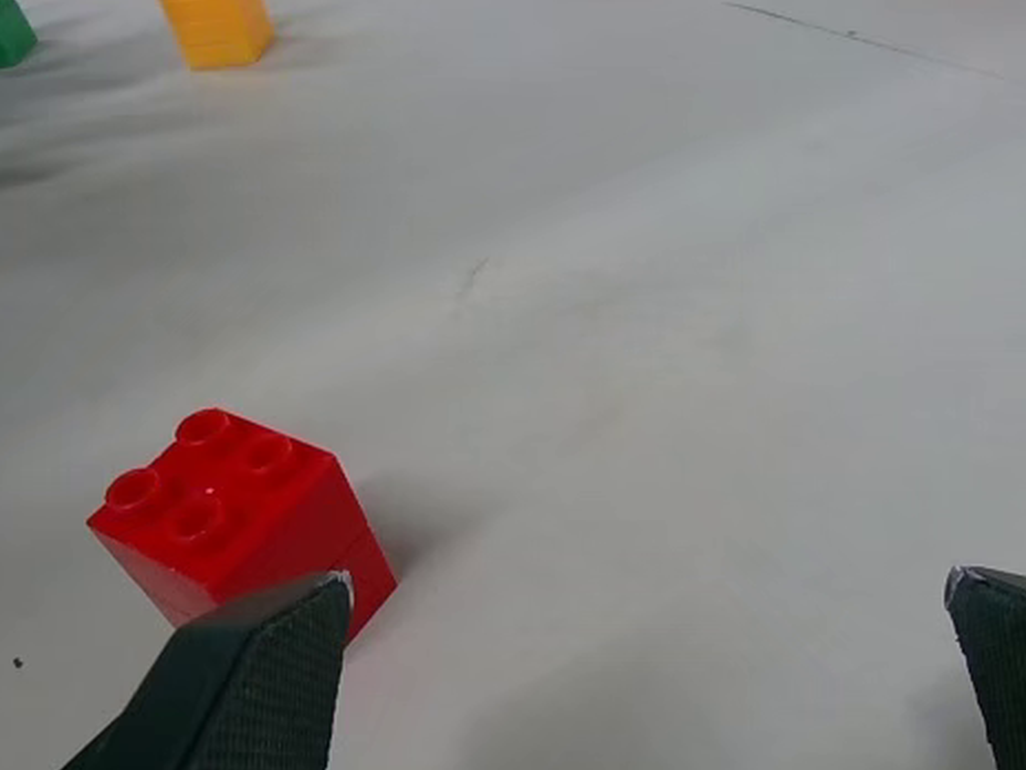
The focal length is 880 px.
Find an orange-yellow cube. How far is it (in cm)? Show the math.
Pixel: (217, 16)
Edge pixels: (169, 21), (268, 21)
Span in the image = 268 − 169 = 99 px
True span ≈ 4.1 cm
Distance from the camera = focal length × true span ÷ span in the image = 880 × 4.1 ÷ 99 = 36.4 cm
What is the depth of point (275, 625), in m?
0.08
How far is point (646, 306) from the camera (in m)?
0.22
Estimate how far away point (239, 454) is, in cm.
14.6
